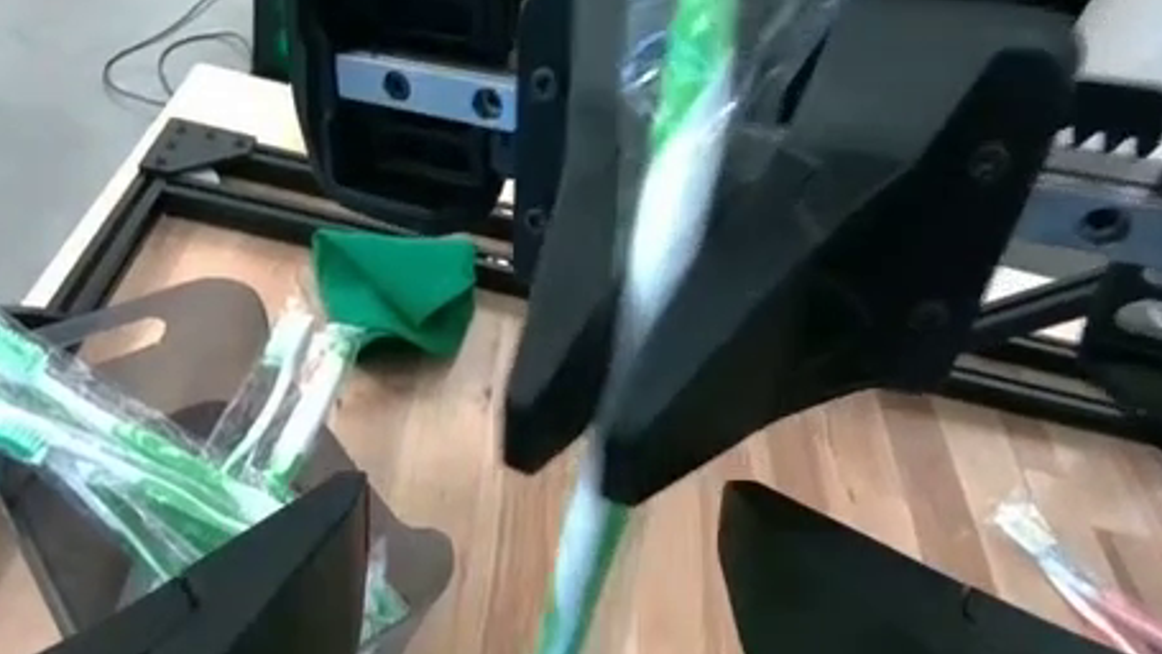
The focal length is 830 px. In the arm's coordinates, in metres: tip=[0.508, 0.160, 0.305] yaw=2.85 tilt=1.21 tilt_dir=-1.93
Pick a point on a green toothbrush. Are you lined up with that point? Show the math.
Green toothbrush: at (639, 251)
Spot straight below the gripper: (554, 529)
Offset right in the image ≈ 0.002 m
Offset up in the image ≈ 0.011 m
Image right, in the arm's axes = (cos(yaw), sin(yaw)) = (cos(2.85), sin(2.85)) = (-0.958, 0.287)
Image up, in the arm's axes = (-sin(yaw), cos(yaw)) = (-0.287, -0.958)
Move = offset right × image right + offset up × image up = 0.002 × (-0.958, 0.287) + 0.011 × (-0.287, -0.958) = (-0.005, -0.010) m
New position = tip + move = (0.508, 0.160) + (-0.005, -0.010) = (0.503, 0.150) m
Length of the move = √((-0.005)² + (-0.010)²) = 0.011 m
Lined up (within 0.02 m)? 0.011 < 0.02, so yes
